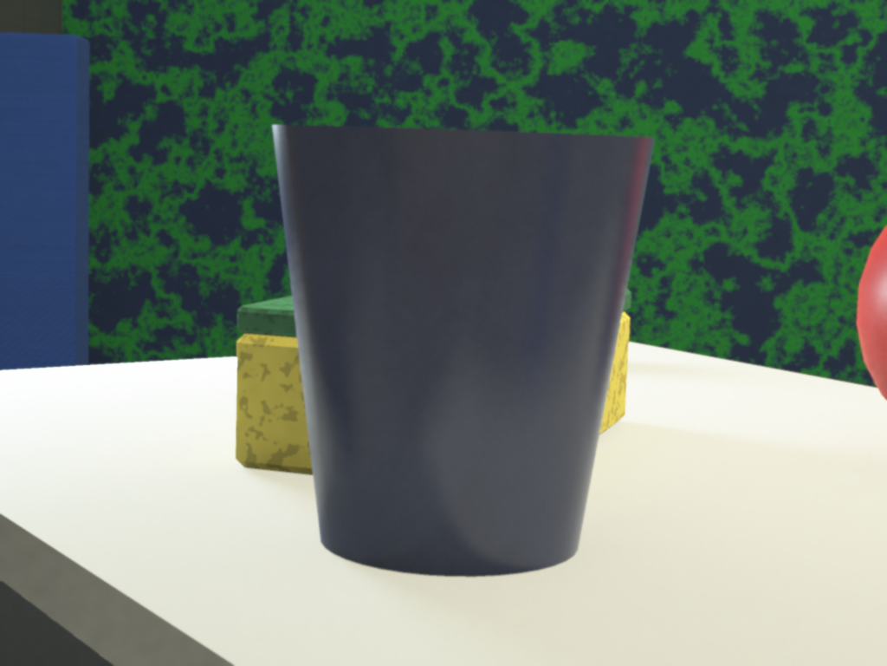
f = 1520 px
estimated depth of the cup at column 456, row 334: 0.25m.
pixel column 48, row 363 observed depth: 2.55m.
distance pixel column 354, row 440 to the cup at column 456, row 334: 0.03m.
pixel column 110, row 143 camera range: 4.37m.
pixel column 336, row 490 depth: 0.27m.
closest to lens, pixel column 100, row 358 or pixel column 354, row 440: Pixel column 354, row 440.
